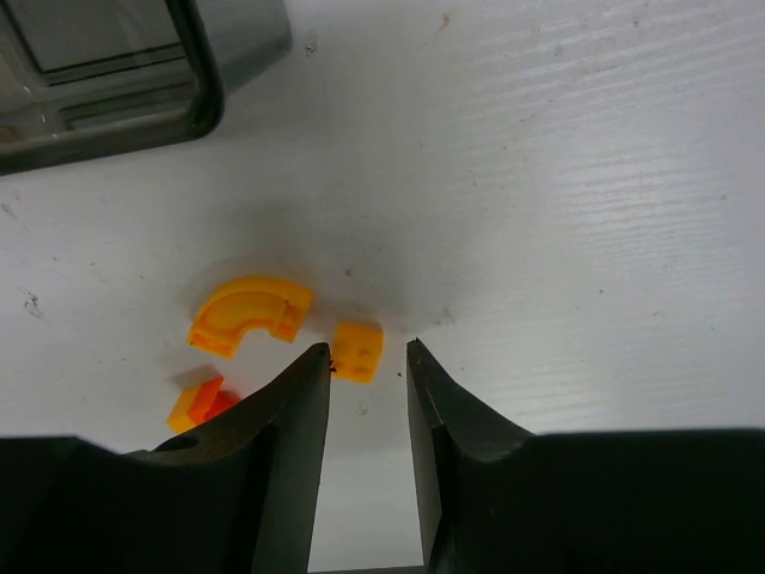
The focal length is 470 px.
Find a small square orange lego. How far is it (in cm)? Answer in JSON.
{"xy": [357, 352], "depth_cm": 15.7}
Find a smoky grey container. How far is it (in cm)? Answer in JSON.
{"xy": [120, 72], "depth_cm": 11.8}
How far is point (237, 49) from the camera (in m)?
0.114
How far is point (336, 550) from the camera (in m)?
0.236
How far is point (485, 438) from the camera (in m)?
0.074
